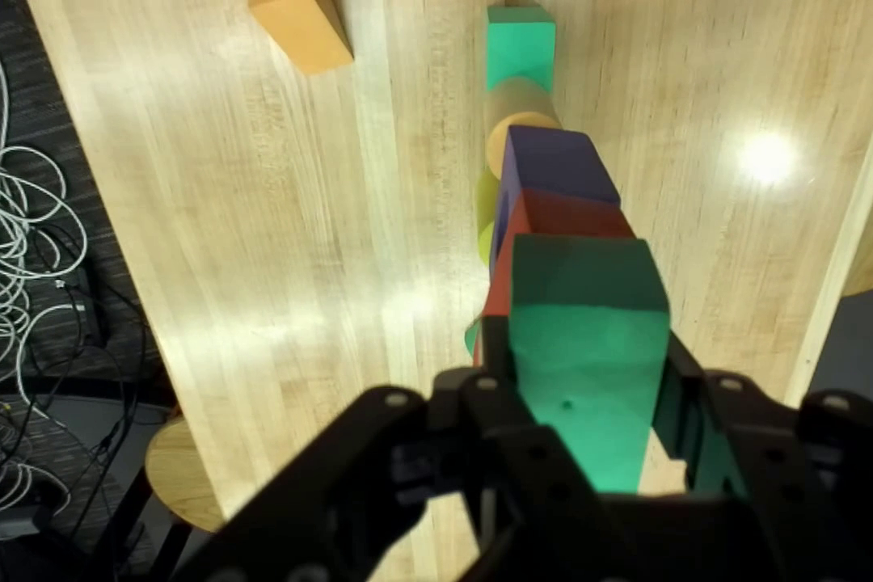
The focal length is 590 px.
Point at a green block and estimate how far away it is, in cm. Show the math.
Pixel: (520, 25)
Endpoints: (486, 47), (553, 49)
Span in the image = sqrt((553 - 486)^2 + (49 - 47)^2) = 67 px
Physical span ≈ 3.7 cm
Distance = focal length * physical span / span in the image = 590 * 3.7 / 67 = 32.6 cm
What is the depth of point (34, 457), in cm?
182.3
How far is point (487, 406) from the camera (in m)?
0.117
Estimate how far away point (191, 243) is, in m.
0.480
